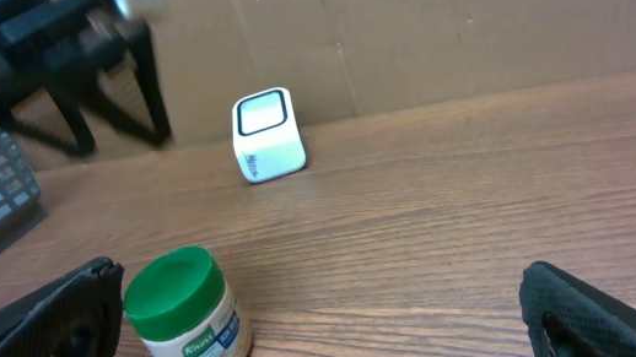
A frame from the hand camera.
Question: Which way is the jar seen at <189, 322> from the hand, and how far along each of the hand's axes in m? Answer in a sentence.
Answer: Along the gripper's own axes, the jar seen at <189, 322> is offset from the fingertips by 0.09 m left, 0.15 m down and 0.11 m forward.

